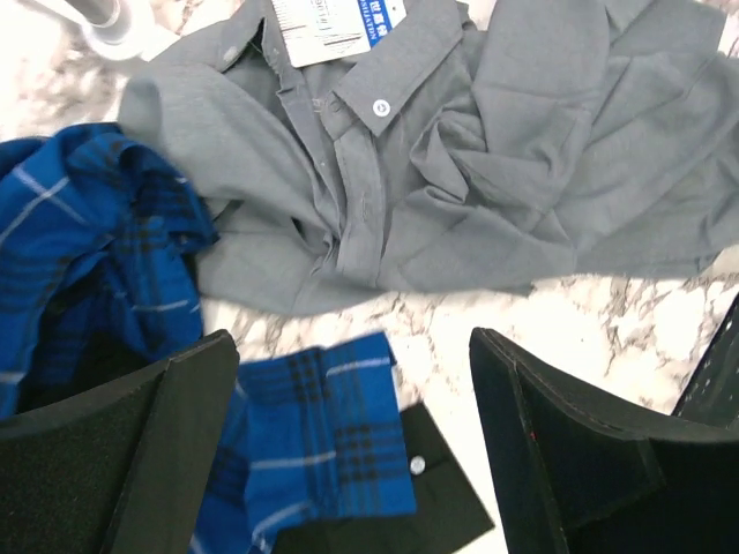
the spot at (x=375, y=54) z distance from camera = 12.1 inches
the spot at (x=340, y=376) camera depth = 13.4 inches
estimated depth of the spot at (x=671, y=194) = 13.5 inches
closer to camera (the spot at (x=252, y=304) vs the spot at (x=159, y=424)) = the spot at (x=159, y=424)
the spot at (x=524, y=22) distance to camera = 12.1 inches
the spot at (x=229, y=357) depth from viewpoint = 5.6 inches
